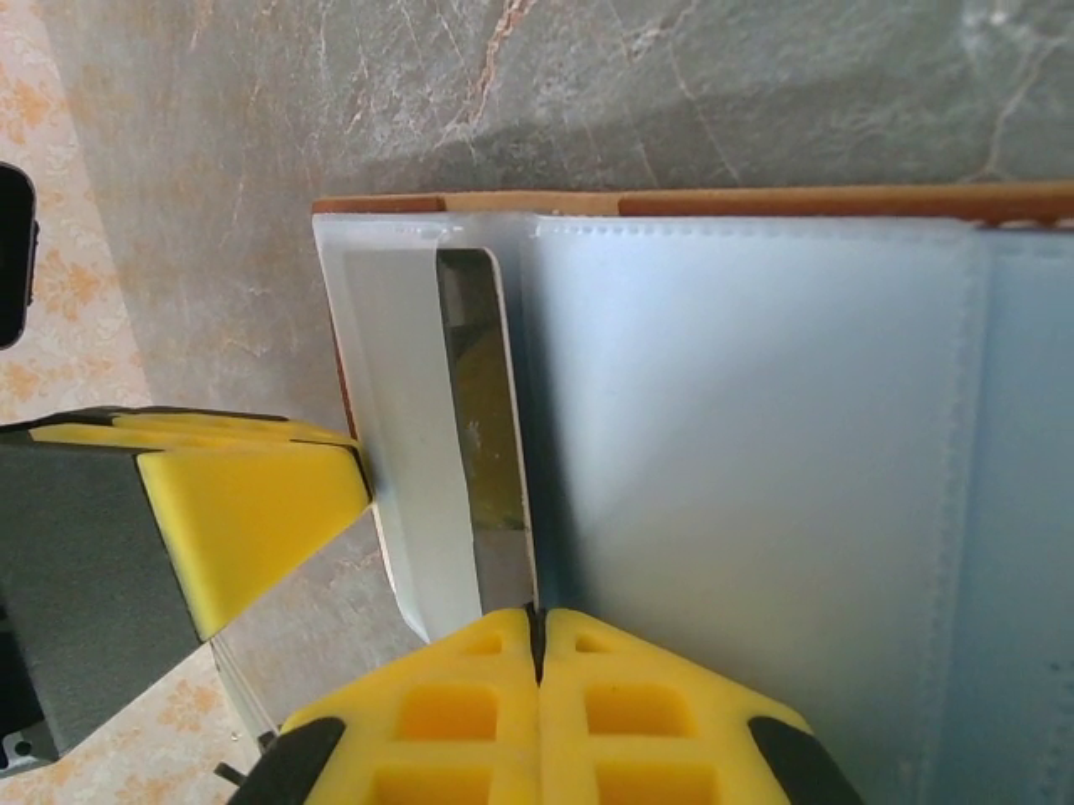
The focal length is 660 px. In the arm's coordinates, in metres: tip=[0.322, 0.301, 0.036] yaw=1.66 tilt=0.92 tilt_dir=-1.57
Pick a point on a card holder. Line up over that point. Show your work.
Card holder: at (755, 202)
Spot straight below the gripper: (615, 605)
Offset right in the picture: about 0.014 m
Offset up in the picture: about 0.061 m
Picture right, in the arm's axes = (cos(yaw), sin(yaw)) = (cos(1.66), sin(1.66)) = (-0.089, 0.996)
Picture up, in the arm's axes = (-sin(yaw), cos(yaw)) = (-0.996, -0.089)
Move = offset right * picture right + offset up * picture up = 0.014 * (-0.089, 0.996) + 0.061 * (-0.996, -0.089) = (-0.062, 0.009) m
Goal = tip + move = (0.322, 0.301) + (-0.062, 0.009) = (0.260, 0.310) m
Distance to move = sqrt((-0.062)^2 + 0.009^2) = 0.063 m
Lined up before the move (within 0.02 m)? 0.063 >= 0.02, so no
